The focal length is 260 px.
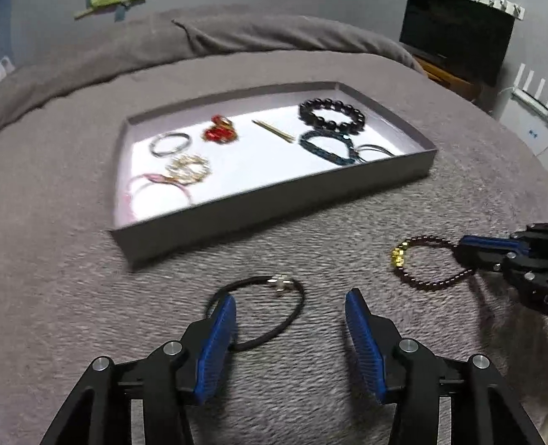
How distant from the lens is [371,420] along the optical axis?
9.5cm

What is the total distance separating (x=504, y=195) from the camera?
22.0 cm

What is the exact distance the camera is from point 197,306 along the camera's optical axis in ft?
0.466

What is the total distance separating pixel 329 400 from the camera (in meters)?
0.103

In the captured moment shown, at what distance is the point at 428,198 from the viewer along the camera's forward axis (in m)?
0.209

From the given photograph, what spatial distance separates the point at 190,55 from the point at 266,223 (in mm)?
612

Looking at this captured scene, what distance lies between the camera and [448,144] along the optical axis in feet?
0.936

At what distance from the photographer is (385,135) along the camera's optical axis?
0.924 feet

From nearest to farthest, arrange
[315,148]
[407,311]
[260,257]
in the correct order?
[407,311], [260,257], [315,148]

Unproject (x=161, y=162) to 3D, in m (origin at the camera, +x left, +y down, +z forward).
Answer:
(0.114, -0.061, 0.238)

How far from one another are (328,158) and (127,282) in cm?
20.4

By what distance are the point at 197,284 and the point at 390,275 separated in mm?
124

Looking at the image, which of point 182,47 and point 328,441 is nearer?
point 328,441

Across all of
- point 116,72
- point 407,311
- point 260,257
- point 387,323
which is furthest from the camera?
point 116,72

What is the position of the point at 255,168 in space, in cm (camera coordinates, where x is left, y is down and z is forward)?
(1.7, -4.9, 23.1)

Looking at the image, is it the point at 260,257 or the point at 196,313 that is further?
the point at 260,257

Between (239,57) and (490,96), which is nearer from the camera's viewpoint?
(239,57)

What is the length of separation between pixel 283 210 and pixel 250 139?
122 mm

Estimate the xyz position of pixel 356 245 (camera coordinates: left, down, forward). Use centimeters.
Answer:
(-5.7, 1.6, 17.2)

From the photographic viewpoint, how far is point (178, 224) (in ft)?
0.489

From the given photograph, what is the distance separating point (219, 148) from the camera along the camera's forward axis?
25.4 cm

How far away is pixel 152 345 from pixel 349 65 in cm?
66.5

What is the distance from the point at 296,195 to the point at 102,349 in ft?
0.537
